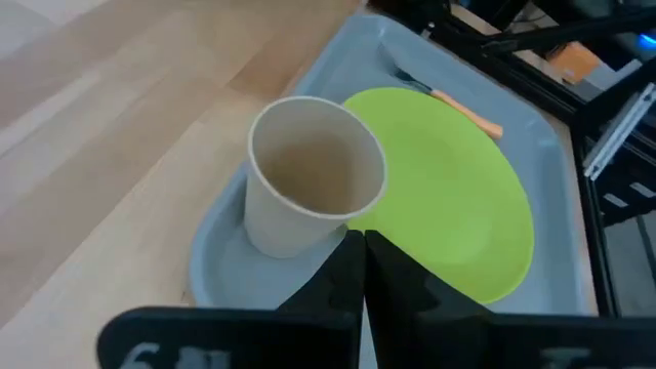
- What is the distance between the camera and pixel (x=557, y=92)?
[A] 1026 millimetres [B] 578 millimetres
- B
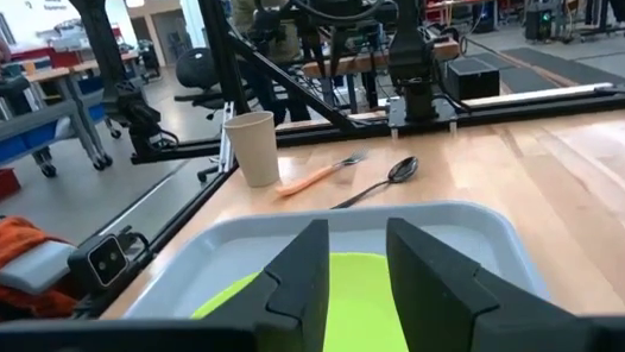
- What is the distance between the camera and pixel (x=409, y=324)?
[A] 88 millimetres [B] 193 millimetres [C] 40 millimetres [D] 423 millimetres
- A
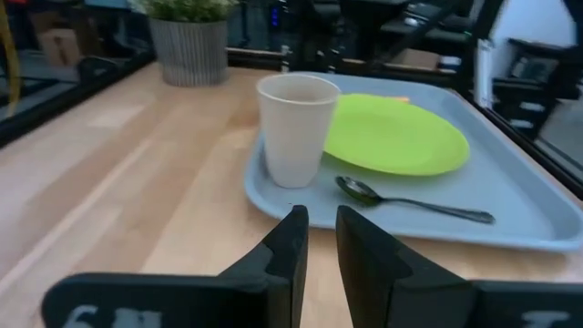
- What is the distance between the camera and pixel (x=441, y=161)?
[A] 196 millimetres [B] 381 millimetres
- B
